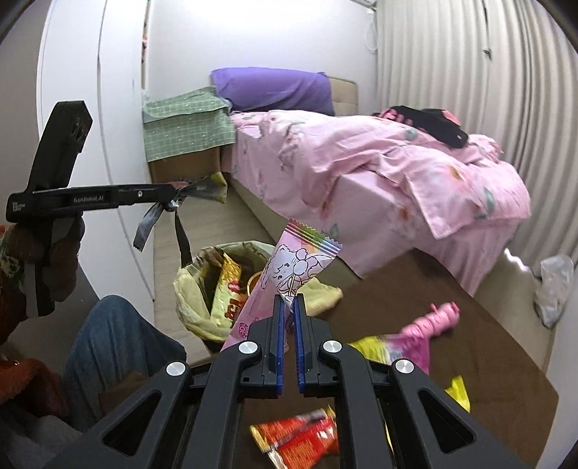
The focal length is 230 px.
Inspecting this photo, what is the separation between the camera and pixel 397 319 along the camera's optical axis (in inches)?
11.76

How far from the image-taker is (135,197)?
17.5cm

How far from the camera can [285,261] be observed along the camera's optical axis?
125 millimetres

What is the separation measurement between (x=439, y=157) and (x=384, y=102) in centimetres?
251.8

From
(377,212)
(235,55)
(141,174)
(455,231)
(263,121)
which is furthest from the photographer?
(235,55)

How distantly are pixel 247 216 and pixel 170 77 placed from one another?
147.3cm

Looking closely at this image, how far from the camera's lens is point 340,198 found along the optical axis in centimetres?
67.4

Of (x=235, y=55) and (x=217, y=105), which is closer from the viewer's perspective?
(x=217, y=105)

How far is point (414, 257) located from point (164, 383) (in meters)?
0.467

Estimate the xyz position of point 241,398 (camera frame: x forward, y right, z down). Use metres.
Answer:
(0.060, -0.015, 0.053)

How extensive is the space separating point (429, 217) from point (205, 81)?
2115mm

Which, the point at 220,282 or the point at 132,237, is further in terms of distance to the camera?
the point at 132,237

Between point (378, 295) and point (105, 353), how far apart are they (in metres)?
0.478

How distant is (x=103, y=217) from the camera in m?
0.513

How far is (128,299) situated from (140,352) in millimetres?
337

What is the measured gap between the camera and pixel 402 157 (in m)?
0.547

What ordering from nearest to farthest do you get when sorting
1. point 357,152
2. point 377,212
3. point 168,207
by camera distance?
point 168,207 < point 377,212 < point 357,152

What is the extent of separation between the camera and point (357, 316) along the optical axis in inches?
11.98

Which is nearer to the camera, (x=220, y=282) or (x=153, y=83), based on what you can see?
(x=220, y=282)

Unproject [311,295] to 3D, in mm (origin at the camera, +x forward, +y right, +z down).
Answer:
(321, 32, 87)

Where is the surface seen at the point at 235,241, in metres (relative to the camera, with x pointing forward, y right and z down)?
(1.330, -0.308, 0.040)

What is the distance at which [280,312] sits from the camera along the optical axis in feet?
0.333

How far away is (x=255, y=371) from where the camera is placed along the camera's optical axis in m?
0.068
